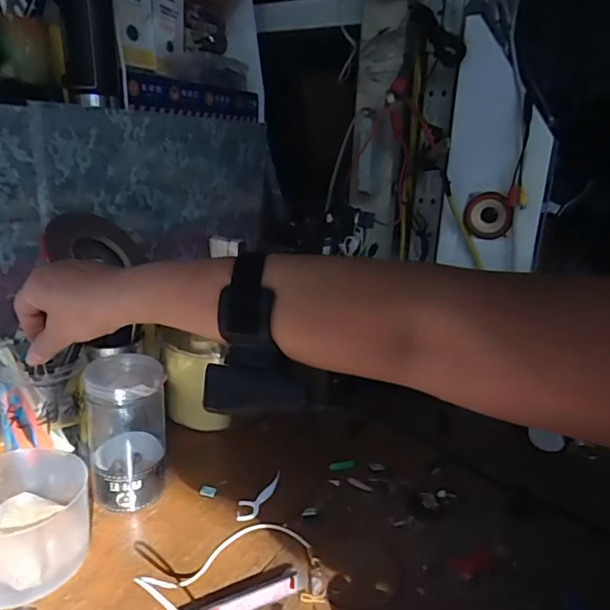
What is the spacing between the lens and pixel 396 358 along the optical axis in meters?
0.292

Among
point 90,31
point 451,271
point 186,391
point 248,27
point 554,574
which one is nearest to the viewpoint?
point 451,271

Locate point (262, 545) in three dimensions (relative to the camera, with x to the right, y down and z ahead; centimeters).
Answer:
(-3.4, 19.5, 40.5)

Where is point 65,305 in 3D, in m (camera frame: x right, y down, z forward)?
(-0.171, 0.000, 0.355)

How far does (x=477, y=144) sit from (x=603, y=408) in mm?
795

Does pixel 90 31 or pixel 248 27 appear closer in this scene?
pixel 90 31

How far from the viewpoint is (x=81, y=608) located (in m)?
0.344

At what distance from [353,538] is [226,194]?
617 millimetres

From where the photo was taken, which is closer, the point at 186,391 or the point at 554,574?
the point at 554,574

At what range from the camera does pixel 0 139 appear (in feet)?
1.716

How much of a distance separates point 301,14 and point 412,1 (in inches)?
11.01

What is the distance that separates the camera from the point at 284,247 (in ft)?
2.869

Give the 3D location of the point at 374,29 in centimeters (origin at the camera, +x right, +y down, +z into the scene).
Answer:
(11.2, -44.5, 80.2)

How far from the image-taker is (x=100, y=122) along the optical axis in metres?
0.626

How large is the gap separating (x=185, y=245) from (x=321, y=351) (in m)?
0.526

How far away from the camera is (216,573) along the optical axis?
0.376 meters

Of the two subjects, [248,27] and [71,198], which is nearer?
[71,198]

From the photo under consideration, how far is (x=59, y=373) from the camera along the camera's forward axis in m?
0.422

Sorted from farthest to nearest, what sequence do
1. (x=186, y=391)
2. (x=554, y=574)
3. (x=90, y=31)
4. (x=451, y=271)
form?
(x=90, y=31)
(x=186, y=391)
(x=554, y=574)
(x=451, y=271)

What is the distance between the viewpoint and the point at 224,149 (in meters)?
0.829

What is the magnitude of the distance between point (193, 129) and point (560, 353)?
0.676 meters

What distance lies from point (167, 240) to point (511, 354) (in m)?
0.602

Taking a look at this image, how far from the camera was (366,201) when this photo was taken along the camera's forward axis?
0.868 meters
